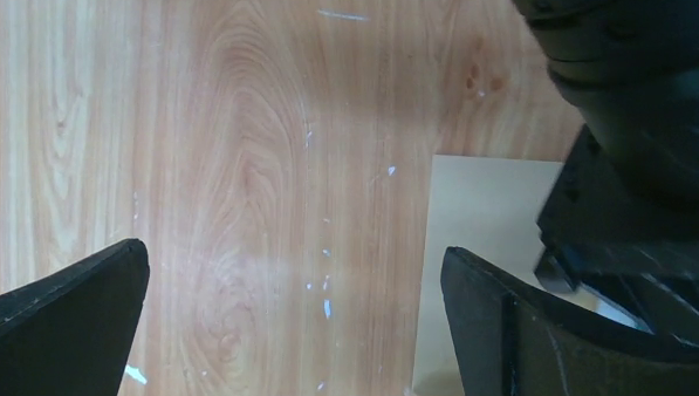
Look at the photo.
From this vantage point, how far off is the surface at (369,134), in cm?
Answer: 23
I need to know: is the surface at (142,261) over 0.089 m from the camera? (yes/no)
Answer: yes
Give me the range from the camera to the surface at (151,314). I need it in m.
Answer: 0.24
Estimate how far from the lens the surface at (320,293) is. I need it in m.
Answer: 0.23
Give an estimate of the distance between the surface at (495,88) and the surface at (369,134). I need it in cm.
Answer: 6
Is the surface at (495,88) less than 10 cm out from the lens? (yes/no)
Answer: no
